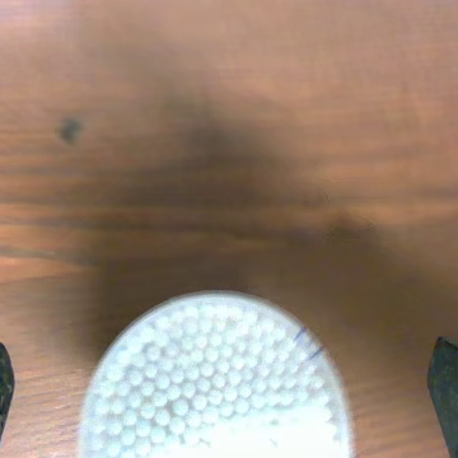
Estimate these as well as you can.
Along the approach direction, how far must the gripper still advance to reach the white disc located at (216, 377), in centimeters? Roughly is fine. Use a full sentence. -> The forward distance from the fingertips along the tool axis to the white disc located at (216, 377) is 3 centimeters.
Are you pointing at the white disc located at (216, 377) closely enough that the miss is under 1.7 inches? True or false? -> True.
